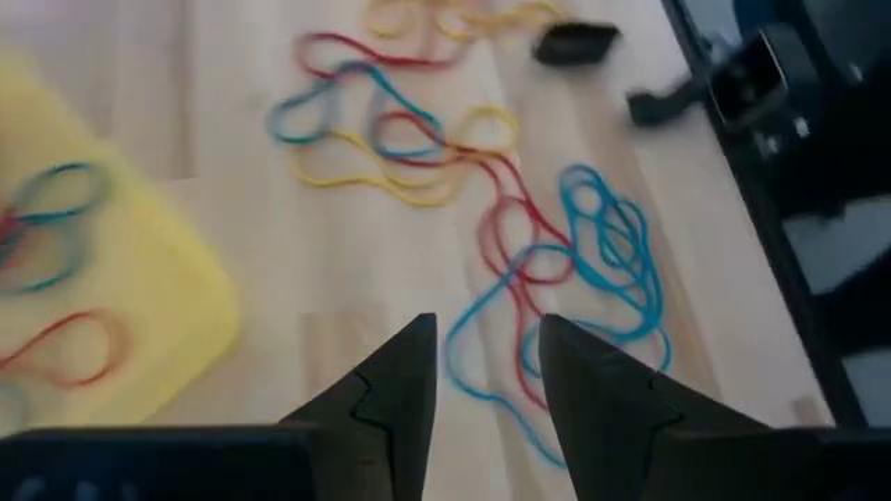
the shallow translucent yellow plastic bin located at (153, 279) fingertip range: 0.180 meters
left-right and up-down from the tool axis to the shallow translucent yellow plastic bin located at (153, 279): left: 0.150 meters, then down: 0.027 meters
